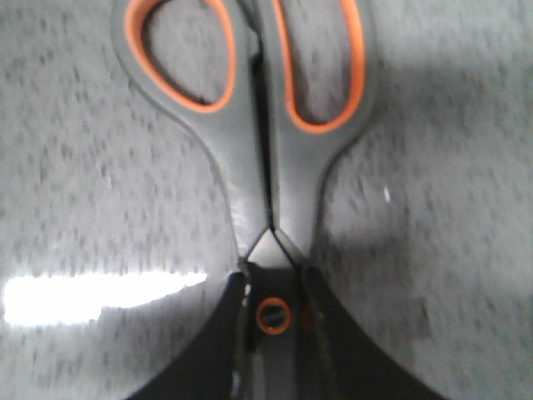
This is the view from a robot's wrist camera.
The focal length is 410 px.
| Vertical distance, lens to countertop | 13.2 centimetres. |
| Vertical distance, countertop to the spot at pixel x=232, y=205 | 1.7 centimetres. |
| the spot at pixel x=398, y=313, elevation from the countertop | 0.0 centimetres. |
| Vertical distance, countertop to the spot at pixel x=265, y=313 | 1.9 centimetres. |
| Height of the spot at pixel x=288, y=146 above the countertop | 1.6 centimetres. |
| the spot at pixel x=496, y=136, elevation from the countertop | 0.0 centimetres. |
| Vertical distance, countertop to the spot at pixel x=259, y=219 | 1.7 centimetres. |
